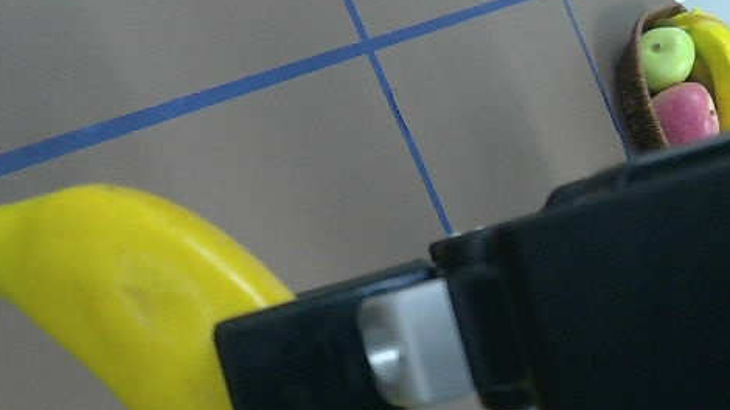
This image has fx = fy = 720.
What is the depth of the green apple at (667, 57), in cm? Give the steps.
True size ≈ 6.8 cm
Endpoints: (658, 28), (676, 83)
Apparent size = sqrt((676 - 658)^2 + (83 - 28)^2) = 58 px
Depth = focal length * true size / apparent size = 720 * 6.8 / 58 = 84.4 cm
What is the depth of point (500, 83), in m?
0.679
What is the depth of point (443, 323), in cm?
9.6
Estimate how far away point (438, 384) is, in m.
0.097
